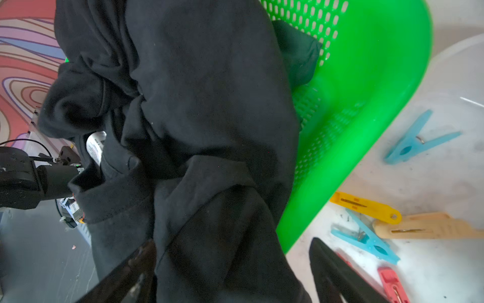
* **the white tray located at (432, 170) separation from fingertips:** 21cm
